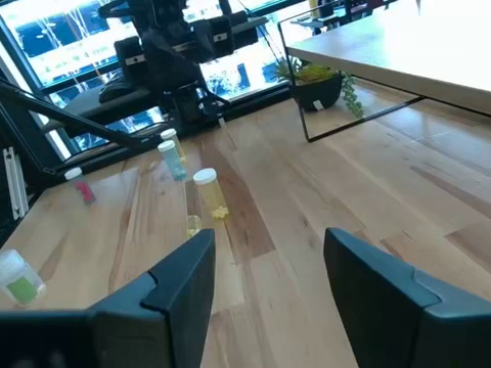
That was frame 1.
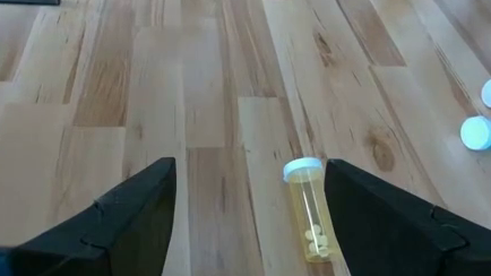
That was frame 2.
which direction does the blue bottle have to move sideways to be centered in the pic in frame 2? left
